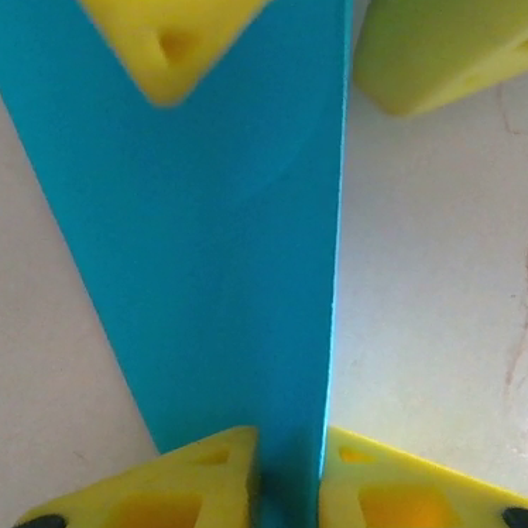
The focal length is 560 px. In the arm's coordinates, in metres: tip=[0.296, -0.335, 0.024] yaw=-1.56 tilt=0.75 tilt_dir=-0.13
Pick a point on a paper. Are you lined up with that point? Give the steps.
Paper: at (218, 235)
Spot straight below the gripper: (283, 455)
Offset right in the picture ≈ -0.012 m
Offset up in the picture ≈ 0.040 m
Picture right, in the arm's axes = (cos(yaw), sin(yaw)) = (cos(-1.56), sin(-1.56)) = (0.011, -1.000)
Picture up, in the arm's axes = (-sin(yaw), cos(yaw)) = (1.000, 0.011)
Move = offset right × picture right + offset up × picture up = -0.012 × (0.011, -1.000) + 0.040 × (1.000, 0.011) = (0.040, 0.012) m
Goal = tip + move = (0.296, -0.335) + (0.040, 0.012) = (0.336, -0.323) m
Length of the move = √(0.040² + 0.012²) = 0.042 m
Lined up (within 0.02 m)? 0.042 ≥ 0.02, so no
